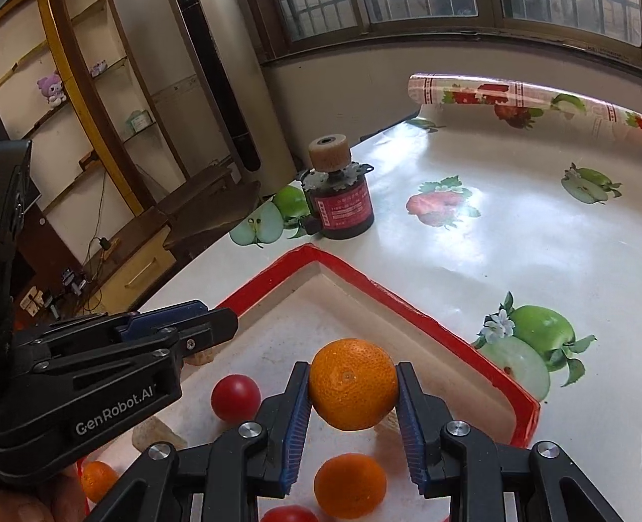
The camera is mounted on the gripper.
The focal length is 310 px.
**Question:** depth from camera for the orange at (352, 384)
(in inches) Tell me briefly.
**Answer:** About 3.8 inches.

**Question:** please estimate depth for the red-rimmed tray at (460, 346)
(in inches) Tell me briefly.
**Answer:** The red-rimmed tray at (460, 346) sits about 5.8 inches away.

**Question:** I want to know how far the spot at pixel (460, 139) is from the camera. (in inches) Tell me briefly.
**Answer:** It's 14.8 inches away.

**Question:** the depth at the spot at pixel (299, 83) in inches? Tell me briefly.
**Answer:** The depth is 64.6 inches.

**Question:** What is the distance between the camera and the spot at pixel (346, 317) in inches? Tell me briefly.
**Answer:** I'd say 8.5 inches.

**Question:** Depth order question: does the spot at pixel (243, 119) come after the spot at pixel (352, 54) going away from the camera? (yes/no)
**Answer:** yes

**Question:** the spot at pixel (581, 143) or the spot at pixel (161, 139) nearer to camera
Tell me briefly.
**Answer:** The spot at pixel (581, 143).

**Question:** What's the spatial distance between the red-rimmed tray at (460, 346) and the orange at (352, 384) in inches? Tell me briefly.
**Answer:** They're about 3.3 inches apart.

